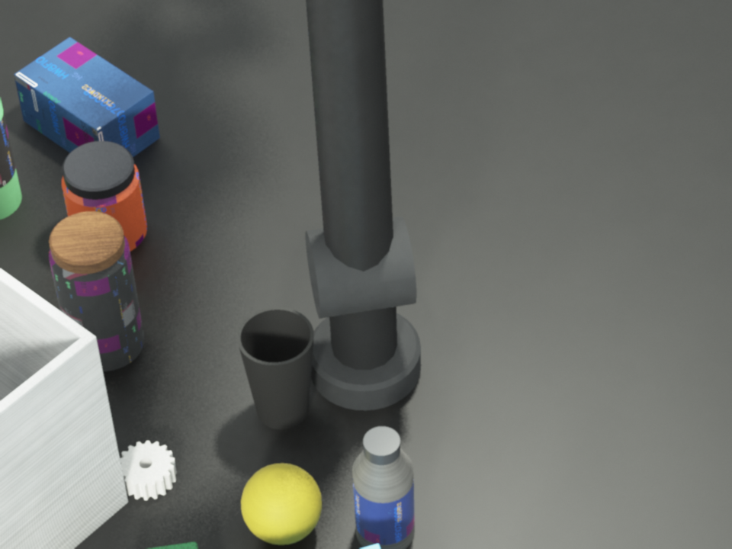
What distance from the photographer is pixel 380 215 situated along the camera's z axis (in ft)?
5.624

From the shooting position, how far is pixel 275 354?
6.037 feet

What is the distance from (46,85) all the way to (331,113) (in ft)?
1.725

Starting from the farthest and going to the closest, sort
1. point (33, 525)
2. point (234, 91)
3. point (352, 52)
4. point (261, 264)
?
point (234, 91)
point (261, 264)
point (33, 525)
point (352, 52)

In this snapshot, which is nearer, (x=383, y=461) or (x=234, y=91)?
(x=383, y=461)

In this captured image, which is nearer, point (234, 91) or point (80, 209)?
point (80, 209)

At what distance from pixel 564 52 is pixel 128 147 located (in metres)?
0.471

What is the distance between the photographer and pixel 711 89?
212.6 cm

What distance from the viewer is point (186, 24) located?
222.2cm

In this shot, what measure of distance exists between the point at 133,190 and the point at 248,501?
369 millimetres

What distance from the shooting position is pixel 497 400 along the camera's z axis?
6.093 ft

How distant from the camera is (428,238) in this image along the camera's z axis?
199.6cm

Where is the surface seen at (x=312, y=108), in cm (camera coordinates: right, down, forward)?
(-5.5, -17.1, 212.6)

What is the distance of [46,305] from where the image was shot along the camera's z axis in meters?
1.656

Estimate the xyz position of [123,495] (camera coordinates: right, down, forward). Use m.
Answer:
(-0.210, 0.191, 1.782)

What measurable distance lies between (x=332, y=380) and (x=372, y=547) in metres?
0.221

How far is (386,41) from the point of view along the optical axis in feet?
7.194
